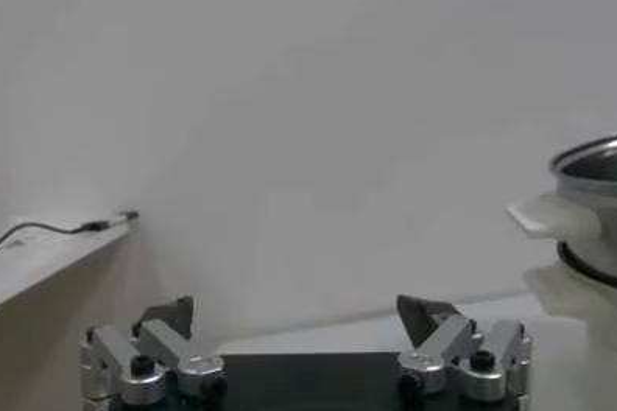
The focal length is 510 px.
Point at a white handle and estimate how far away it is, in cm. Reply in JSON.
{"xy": [550, 217], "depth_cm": 36.7}
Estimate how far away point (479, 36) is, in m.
0.655
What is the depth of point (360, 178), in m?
0.706
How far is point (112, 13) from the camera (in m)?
0.726
